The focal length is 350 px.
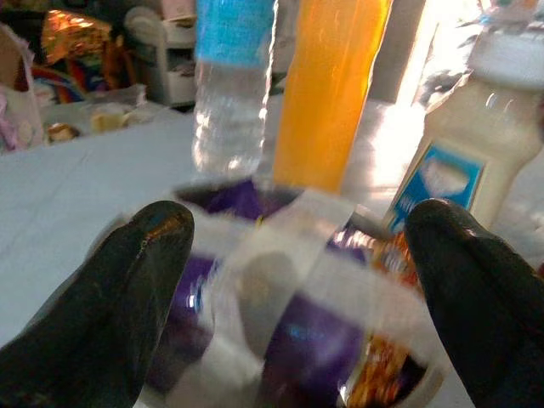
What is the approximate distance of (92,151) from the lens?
0.305m

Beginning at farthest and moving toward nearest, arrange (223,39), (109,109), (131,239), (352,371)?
(109,109), (223,39), (352,371), (131,239)

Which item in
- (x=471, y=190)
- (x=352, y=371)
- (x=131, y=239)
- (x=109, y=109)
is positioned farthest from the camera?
(x=109, y=109)

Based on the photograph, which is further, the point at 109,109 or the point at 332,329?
the point at 109,109

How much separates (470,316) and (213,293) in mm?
89

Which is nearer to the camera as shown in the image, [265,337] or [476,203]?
[265,337]

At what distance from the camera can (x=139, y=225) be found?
0.260ft

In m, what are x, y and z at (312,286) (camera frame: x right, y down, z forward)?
(0.016, 0.035, 0.138)

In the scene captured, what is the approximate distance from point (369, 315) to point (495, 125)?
0.363 ft

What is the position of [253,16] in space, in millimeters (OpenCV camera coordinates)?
(-12, -121, 231)

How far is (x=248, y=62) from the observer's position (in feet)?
0.812

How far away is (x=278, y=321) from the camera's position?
0.421ft

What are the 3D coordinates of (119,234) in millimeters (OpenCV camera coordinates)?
(-33, 8, 75)

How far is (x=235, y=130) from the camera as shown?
276 mm

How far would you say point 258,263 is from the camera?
14.4 centimetres

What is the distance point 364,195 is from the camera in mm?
330

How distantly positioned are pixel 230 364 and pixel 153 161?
0.222 m

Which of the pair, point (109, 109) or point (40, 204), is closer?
point (40, 204)

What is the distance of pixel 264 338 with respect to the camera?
12.6 centimetres

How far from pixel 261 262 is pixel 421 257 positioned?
7.1 cm

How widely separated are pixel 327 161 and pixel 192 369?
15.2 centimetres

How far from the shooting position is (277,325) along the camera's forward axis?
0.127m

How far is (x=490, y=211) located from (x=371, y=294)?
8.8 cm
